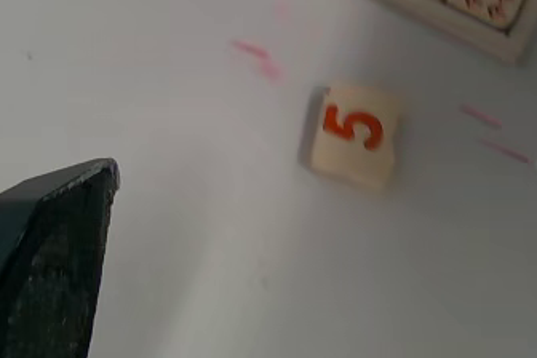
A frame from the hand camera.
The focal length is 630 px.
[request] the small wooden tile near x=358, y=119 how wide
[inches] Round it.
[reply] 1 in.
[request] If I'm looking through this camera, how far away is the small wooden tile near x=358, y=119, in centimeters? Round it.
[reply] 22 cm.
